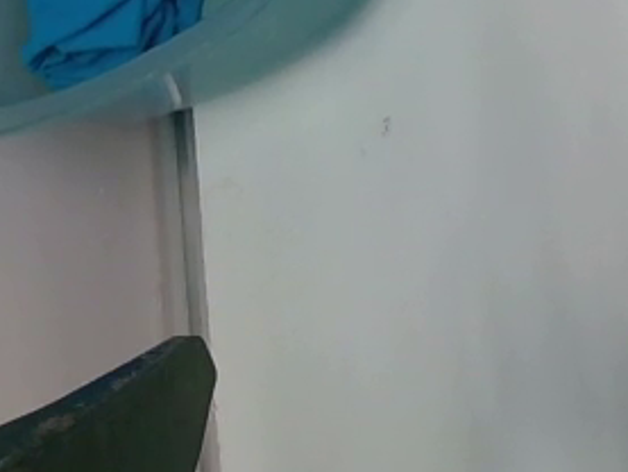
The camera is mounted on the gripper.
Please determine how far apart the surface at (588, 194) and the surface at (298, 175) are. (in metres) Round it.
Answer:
Roughly 0.13 metres.
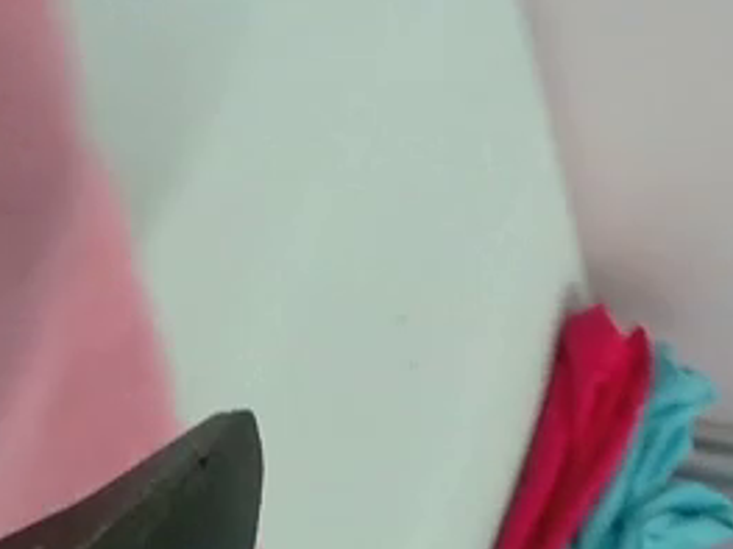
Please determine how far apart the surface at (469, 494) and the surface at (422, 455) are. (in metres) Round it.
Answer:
Roughly 0.05 metres.
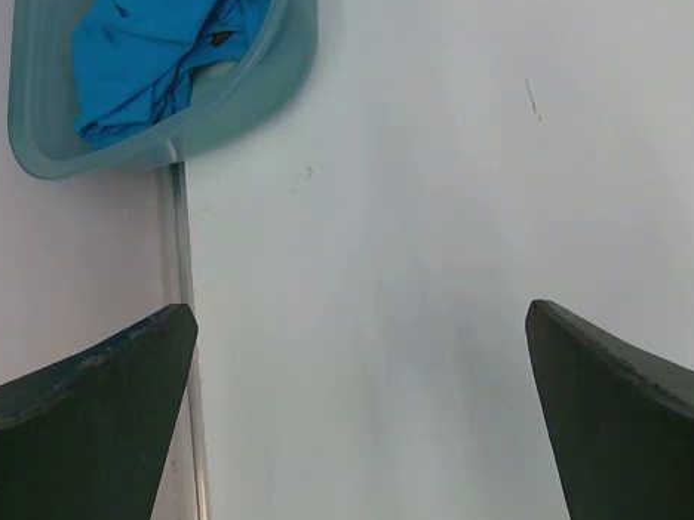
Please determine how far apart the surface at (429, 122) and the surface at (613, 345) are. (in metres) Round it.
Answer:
Roughly 0.23 metres.
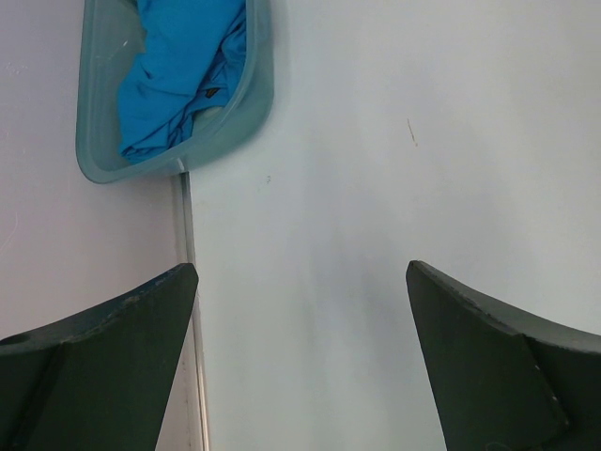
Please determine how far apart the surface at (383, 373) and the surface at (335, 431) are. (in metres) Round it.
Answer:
Roughly 0.06 metres.
